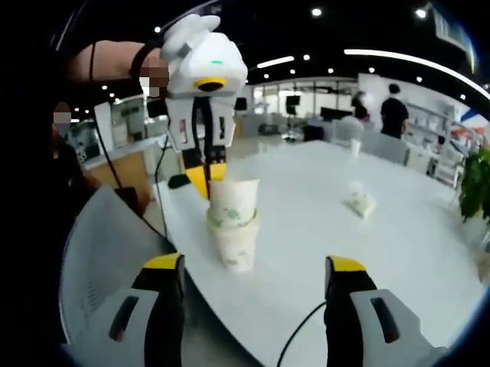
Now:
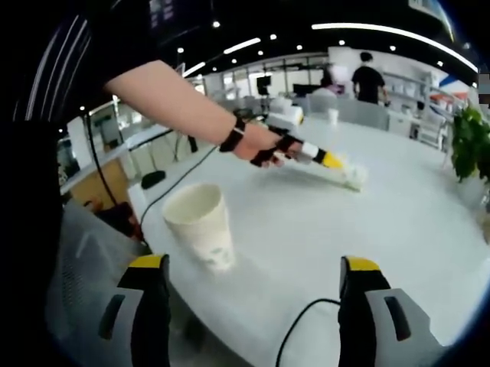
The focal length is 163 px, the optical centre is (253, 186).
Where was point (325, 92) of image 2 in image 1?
[352, 121]
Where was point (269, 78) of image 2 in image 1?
[298, 97]
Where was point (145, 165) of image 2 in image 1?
[170, 165]
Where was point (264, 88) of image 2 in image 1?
[292, 107]
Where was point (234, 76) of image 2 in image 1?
[265, 91]
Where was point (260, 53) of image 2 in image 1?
[292, 71]
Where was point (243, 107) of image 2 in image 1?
[269, 123]
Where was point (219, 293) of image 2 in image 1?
[235, 291]
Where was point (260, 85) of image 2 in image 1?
[289, 103]
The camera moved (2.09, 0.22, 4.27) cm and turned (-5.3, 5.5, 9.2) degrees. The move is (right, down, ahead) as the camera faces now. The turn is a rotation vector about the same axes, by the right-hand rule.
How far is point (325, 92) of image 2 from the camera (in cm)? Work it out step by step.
In image 1: (352, 121)
Lens distortion: too large to triangulate
Depth ≈ 187.7 cm
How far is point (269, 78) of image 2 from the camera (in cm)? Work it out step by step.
In image 1: (298, 97)
Lens distortion: too large to triangulate
Depth ≈ 379.8 cm
